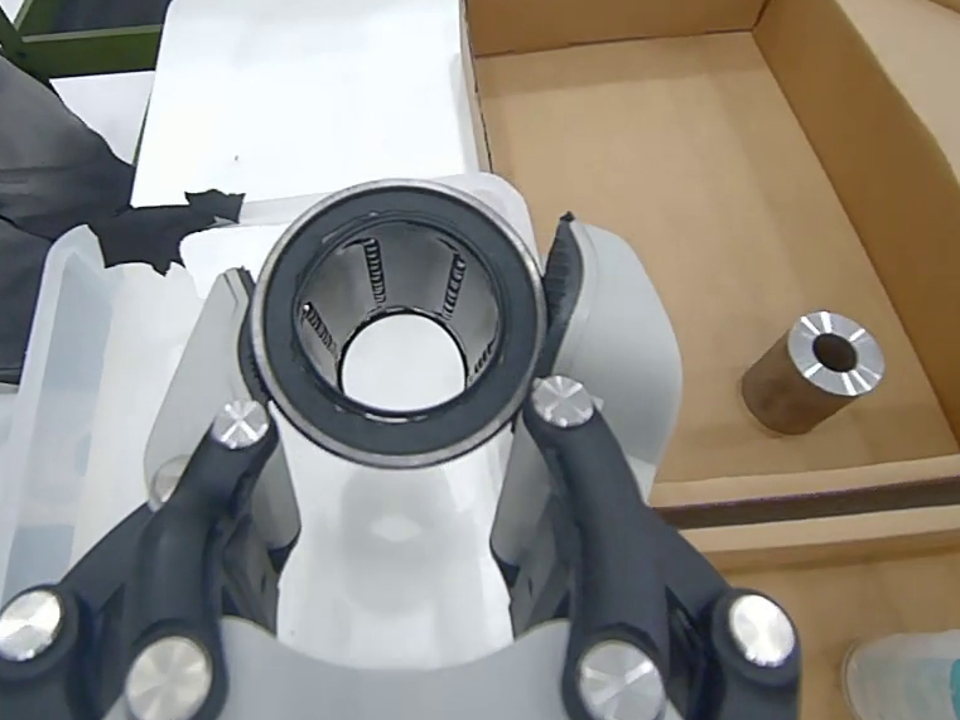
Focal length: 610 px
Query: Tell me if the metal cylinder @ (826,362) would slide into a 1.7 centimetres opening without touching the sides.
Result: no
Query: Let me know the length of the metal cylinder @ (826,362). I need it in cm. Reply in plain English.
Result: Probably 6.0 centimetres.
